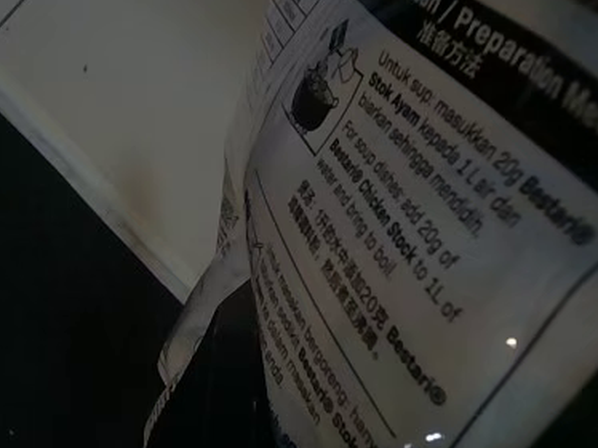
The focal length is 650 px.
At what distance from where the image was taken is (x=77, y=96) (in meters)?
0.650

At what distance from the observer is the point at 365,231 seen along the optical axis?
65mm

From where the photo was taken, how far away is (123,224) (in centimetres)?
66.5

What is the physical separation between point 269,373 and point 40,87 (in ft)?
2.149

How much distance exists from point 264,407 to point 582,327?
3.3 cm

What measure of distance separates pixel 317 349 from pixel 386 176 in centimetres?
1.9

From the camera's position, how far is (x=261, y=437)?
0.223 feet

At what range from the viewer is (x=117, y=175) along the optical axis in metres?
0.662

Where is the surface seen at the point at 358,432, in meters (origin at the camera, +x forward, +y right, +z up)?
(0.061, 0.006, -0.020)

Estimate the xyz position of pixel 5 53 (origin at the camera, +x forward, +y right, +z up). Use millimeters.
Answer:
(648, -296, 172)

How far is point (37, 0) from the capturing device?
0.635 metres

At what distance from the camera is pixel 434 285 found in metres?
0.061

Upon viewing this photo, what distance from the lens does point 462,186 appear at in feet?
0.203

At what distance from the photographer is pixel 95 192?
0.666 m

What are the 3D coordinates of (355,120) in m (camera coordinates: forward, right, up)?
(0.071, 0.006, 0.011)
